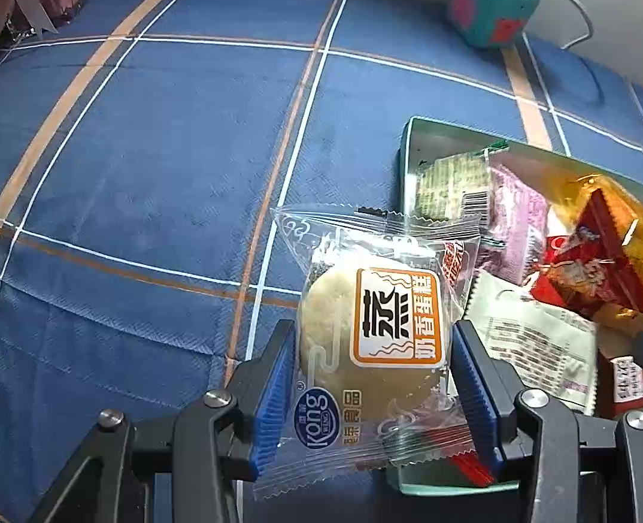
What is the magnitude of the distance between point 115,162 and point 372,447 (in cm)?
26.1

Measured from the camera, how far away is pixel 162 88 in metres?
0.277

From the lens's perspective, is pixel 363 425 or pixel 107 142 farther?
pixel 107 142

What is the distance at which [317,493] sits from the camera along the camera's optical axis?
0.577 feet

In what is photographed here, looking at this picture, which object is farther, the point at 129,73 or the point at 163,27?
the point at 163,27

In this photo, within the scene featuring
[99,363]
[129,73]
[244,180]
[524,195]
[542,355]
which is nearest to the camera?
[542,355]

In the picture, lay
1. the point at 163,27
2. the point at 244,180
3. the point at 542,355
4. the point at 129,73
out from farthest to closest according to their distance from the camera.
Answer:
the point at 163,27 > the point at 129,73 > the point at 244,180 > the point at 542,355

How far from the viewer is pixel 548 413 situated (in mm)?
64

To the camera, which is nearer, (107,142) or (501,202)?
(501,202)

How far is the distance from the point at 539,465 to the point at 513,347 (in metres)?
0.118

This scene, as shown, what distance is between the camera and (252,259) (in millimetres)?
226

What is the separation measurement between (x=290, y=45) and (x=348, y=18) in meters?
0.083

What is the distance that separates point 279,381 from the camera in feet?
0.304

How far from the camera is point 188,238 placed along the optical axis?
0.749 feet

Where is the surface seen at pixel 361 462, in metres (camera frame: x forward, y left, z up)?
(0.101, -0.010, -0.061)

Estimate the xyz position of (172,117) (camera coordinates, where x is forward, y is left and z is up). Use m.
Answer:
(0.265, 0.124, 0.112)

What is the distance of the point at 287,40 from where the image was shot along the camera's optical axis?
31.0cm

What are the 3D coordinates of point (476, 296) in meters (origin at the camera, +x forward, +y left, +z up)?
(0.175, -0.078, -0.019)

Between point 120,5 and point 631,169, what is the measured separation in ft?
2.120

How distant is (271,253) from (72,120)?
23.1 centimetres

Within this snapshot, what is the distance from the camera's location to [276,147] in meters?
0.259

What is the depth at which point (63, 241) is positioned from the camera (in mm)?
220

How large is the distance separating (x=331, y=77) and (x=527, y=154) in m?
0.178
